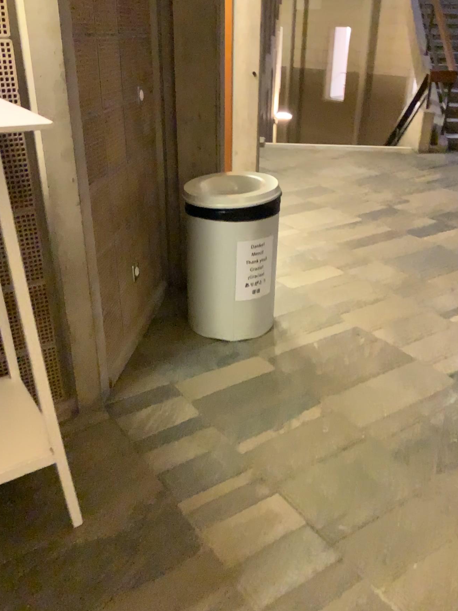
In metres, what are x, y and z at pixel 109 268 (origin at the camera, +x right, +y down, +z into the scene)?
(-0.49, -0.15, 2.31)

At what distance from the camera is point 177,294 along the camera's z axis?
319cm

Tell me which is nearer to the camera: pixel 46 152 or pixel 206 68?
pixel 46 152

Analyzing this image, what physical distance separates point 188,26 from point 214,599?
238 centimetres

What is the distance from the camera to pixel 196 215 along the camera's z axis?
2.48m

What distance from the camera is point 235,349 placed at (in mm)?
2648

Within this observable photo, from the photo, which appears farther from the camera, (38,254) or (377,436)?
(377,436)

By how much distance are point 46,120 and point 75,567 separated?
119 cm

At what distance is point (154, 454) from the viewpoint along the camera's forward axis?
199 centimetres

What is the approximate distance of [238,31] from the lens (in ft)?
12.8

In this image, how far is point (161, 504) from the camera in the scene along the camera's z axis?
178 centimetres

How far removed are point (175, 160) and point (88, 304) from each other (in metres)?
1.21

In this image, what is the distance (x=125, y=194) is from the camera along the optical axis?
7.95ft

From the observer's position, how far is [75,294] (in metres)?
2.00

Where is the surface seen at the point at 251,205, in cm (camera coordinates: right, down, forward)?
(10, -44, 244)

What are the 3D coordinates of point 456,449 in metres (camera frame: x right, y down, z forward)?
(0.83, 0.52, 2.03)

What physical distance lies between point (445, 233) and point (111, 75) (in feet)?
9.54

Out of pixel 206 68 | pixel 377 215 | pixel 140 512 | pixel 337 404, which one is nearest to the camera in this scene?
pixel 140 512

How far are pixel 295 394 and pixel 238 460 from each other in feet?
1.56

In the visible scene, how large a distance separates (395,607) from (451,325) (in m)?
1.72

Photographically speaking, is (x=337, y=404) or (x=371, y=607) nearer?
(x=371, y=607)

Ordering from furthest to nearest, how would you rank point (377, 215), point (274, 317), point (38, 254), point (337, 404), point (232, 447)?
point (377, 215) → point (274, 317) → point (337, 404) → point (232, 447) → point (38, 254)

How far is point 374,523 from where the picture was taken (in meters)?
1.72
